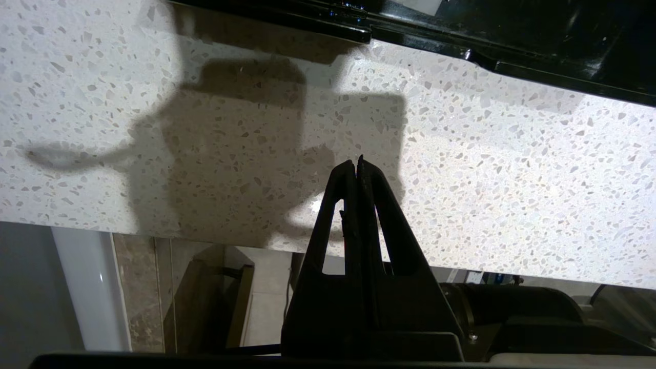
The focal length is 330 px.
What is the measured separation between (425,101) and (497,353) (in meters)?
0.297

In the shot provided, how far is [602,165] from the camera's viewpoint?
194 mm

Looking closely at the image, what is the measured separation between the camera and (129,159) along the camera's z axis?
0.175m

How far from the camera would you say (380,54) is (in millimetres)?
157

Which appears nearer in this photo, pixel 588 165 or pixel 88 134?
pixel 88 134

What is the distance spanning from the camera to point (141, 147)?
0.172m

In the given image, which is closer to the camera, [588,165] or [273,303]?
[588,165]

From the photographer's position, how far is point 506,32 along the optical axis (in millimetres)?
145

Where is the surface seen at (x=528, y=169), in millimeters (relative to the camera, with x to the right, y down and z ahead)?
(115, -11, 192)

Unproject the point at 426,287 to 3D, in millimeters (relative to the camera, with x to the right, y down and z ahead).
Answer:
(25, 26, 86)

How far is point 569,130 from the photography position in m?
0.182

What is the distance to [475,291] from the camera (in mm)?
427

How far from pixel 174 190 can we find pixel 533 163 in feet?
0.672

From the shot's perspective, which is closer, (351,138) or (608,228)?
(351,138)

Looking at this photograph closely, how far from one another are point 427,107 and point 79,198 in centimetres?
19.7

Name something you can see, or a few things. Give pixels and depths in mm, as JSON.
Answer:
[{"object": "speckled stone counter", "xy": [460, 169], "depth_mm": 189}]

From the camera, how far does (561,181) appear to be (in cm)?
19.8

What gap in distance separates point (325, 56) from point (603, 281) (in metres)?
0.257
